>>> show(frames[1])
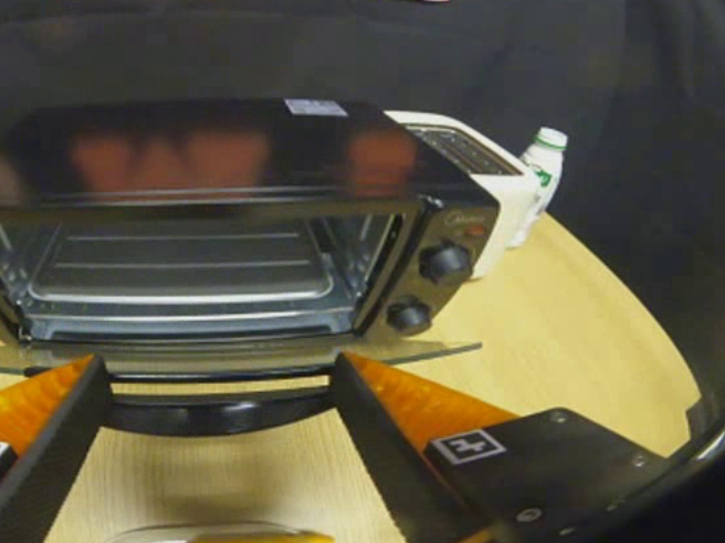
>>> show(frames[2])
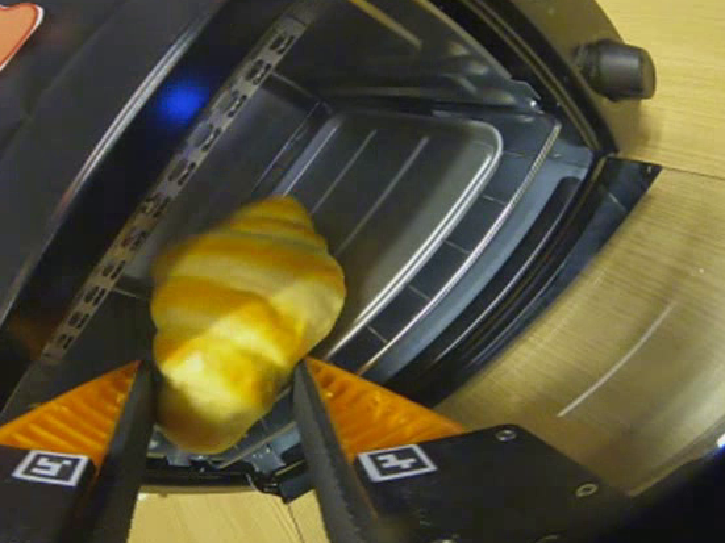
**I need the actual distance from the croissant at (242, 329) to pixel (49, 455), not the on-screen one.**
around 7.2 centimetres

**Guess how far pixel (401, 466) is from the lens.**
around 8.2 centimetres

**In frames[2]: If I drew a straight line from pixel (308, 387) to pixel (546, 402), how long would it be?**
around 12.4 centimetres

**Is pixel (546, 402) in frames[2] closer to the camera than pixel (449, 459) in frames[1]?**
nope

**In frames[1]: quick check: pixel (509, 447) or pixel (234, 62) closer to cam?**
pixel (509, 447)

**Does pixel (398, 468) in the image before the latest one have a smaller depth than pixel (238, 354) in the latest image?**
yep

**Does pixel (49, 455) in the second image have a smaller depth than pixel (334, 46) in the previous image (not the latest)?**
yep

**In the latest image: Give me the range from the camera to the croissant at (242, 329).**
around 12.7 centimetres

